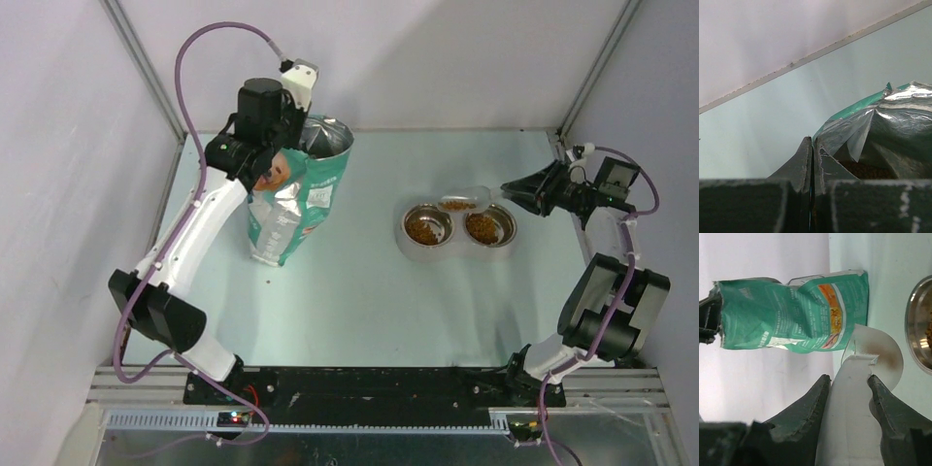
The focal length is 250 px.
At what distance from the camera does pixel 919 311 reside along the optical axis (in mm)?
355

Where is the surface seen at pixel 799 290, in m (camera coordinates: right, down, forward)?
(-0.033, -0.128, 0.547)

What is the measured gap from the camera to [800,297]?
53.0 centimetres

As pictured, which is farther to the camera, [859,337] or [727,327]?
[727,327]

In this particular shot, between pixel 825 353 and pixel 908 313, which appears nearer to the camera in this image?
pixel 908 313

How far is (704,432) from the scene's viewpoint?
0.037 metres

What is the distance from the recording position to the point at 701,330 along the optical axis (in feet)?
1.677

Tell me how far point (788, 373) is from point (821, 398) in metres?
0.957

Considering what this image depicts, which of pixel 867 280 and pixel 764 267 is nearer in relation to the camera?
pixel 867 280

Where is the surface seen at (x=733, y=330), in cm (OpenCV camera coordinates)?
(-14.7, -3.4, 47.0)

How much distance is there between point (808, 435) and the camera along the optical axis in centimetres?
6.9

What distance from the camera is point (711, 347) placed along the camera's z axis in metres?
0.974

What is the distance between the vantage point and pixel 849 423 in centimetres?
9.7

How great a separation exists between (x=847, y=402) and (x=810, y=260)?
96.4cm

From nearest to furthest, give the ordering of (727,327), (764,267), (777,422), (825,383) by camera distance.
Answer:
(777,422)
(825,383)
(727,327)
(764,267)

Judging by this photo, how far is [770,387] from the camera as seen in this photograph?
1044 millimetres

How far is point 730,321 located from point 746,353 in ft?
1.835

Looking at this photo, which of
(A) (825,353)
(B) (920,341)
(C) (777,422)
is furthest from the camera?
(A) (825,353)

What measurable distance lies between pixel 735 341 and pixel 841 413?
41.8 cm

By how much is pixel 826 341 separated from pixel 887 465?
499 millimetres

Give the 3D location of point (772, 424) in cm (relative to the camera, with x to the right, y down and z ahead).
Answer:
(-1.3, 2.3, 7.9)

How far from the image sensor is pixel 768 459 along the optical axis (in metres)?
0.049

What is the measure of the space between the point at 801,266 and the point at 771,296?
1.786 feet
